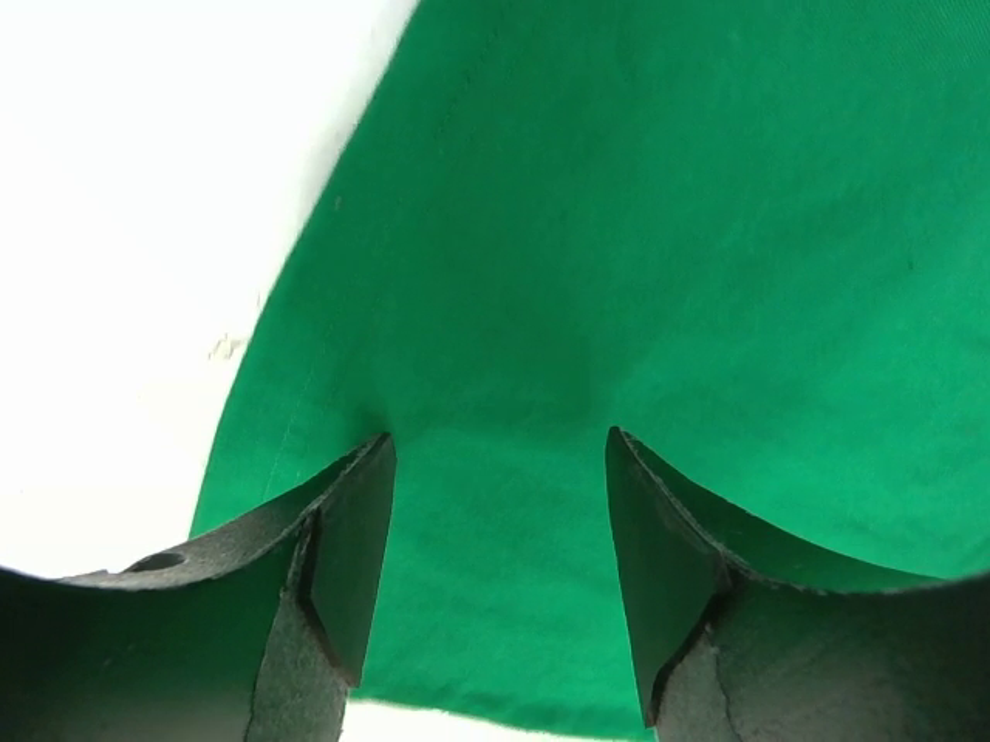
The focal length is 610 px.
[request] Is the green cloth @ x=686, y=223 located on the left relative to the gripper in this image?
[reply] No.
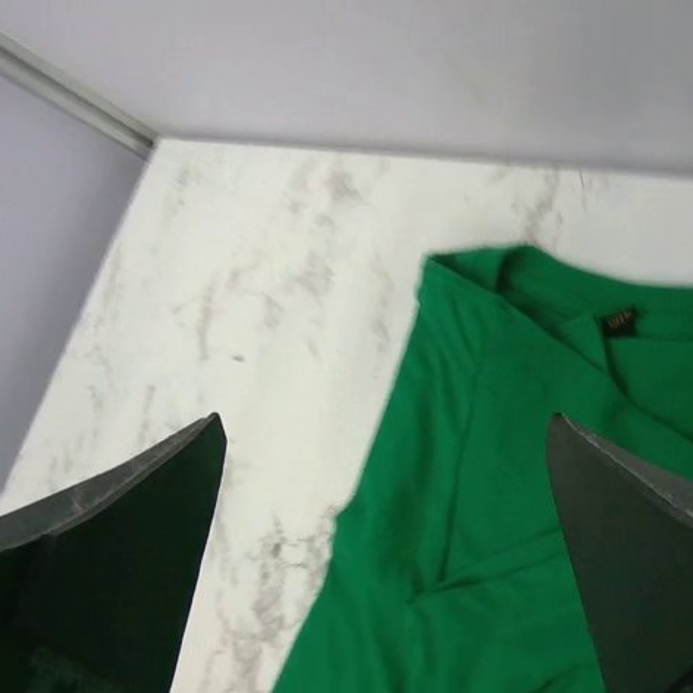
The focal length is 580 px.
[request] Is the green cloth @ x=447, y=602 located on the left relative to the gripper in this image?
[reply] No.
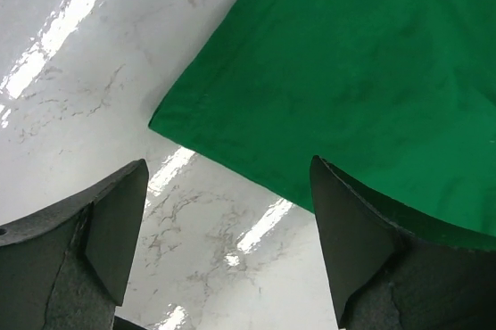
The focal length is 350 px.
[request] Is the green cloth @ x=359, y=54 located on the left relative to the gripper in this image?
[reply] No.
